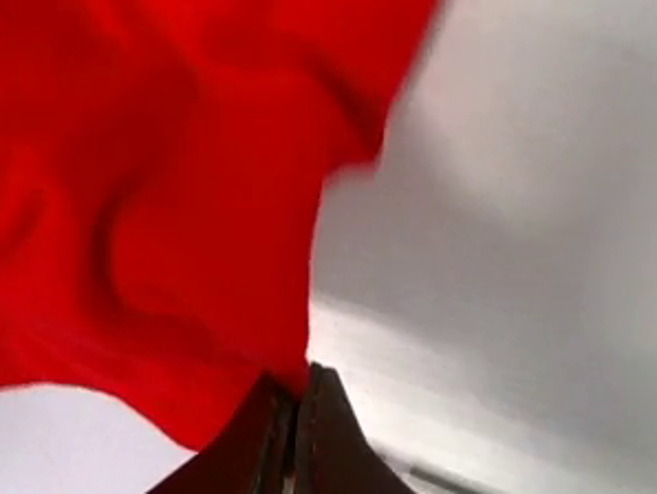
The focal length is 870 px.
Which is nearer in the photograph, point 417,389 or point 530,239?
point 530,239

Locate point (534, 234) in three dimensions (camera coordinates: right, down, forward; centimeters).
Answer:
(4.2, -0.2, 17.6)

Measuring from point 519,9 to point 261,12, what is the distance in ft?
0.153

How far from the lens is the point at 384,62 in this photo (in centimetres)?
16.2

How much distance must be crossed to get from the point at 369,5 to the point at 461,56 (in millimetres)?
19

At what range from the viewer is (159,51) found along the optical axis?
0.174 metres

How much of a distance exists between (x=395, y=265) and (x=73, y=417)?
0.487ft

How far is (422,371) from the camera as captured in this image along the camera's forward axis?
0.705ft

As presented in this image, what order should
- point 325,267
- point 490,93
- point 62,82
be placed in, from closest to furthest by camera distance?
point 490,93
point 62,82
point 325,267

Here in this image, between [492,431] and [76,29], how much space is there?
0.448 feet

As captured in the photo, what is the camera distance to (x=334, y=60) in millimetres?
163

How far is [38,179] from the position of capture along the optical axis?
0.609 ft

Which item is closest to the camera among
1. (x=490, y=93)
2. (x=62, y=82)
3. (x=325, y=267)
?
(x=490, y=93)

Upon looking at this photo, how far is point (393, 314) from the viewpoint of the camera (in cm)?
20.6

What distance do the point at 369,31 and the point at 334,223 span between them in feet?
0.166

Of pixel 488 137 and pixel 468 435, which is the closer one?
pixel 488 137

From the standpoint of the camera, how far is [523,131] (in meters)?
0.163

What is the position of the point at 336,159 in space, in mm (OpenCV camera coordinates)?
(2, -18, 177)

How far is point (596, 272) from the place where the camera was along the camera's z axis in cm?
17.6

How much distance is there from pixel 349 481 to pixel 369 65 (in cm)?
9.3

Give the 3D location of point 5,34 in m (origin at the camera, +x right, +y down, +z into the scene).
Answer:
(-0.068, -0.044, 0.183)

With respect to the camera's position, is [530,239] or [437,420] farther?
[437,420]

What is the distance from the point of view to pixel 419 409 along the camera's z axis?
22.5 centimetres
